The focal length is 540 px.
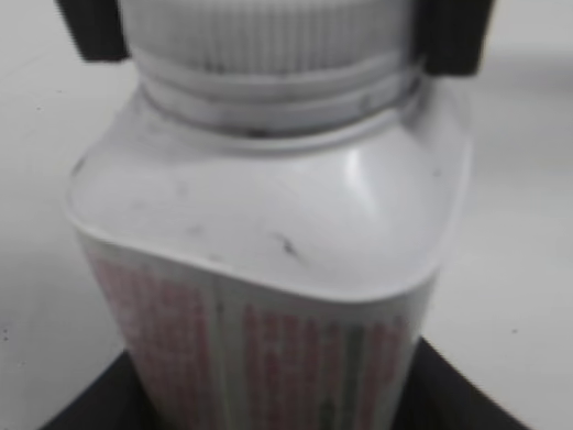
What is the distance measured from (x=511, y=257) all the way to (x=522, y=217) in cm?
2.5

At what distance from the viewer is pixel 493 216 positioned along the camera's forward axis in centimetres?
21.7

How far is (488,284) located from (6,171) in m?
0.204

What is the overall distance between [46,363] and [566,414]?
15.6cm

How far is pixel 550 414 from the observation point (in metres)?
0.156

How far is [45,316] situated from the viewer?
0.183m

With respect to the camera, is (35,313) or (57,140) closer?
(35,313)

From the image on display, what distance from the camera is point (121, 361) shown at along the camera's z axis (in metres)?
0.100

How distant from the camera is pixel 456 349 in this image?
170 millimetres

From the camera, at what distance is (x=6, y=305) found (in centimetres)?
18.6

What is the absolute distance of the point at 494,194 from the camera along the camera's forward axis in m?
0.227

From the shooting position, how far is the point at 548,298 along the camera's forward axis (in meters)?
0.187

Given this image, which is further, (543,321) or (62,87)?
(62,87)

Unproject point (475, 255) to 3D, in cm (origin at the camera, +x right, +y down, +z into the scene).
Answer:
(6.9, 1.5, 20.0)

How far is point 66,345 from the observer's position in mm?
175

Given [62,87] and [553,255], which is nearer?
[553,255]

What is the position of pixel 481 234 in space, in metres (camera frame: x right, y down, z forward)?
(0.074, 0.007, 0.208)

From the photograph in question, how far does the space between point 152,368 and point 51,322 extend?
11.8 cm

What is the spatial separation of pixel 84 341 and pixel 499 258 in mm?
148

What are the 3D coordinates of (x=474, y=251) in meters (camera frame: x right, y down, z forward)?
(0.069, 0.013, 0.202)
